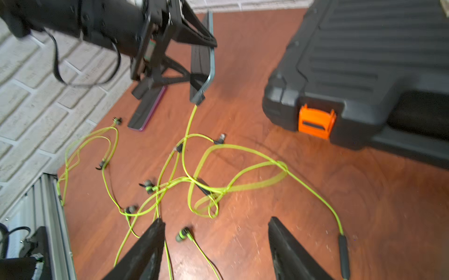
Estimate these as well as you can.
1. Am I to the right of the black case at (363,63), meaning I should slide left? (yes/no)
no
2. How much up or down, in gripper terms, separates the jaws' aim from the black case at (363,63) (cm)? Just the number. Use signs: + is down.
-7.9
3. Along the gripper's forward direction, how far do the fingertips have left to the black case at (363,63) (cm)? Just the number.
11.3
